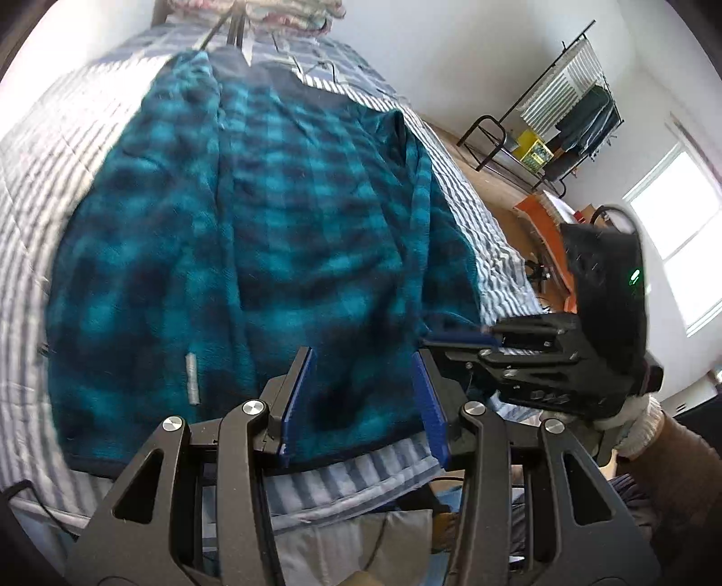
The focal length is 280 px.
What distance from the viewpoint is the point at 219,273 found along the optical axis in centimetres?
17.4

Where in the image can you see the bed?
[35,189]

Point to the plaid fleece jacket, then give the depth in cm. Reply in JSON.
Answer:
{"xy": [253, 252], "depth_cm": 21.4}

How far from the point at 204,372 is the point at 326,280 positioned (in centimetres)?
12.7

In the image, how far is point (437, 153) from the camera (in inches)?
22.29

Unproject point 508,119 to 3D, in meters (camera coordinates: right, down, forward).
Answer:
(1.152, -1.324, 1.692)

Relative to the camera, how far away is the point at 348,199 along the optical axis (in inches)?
12.01

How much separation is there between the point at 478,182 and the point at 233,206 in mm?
1787

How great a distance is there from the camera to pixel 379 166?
37.6 cm

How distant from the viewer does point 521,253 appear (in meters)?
1.396

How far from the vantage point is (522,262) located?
1.503 ft

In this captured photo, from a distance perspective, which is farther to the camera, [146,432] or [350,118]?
[350,118]

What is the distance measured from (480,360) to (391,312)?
0.096 meters

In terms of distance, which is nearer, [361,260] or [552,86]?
[361,260]

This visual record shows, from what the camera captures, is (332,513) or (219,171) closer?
(332,513)

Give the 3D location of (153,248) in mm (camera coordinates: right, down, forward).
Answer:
(-144, -26, 151)

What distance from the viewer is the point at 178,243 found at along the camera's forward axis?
164 mm

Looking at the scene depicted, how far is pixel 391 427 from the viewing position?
0.196 meters

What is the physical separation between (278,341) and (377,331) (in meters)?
0.084
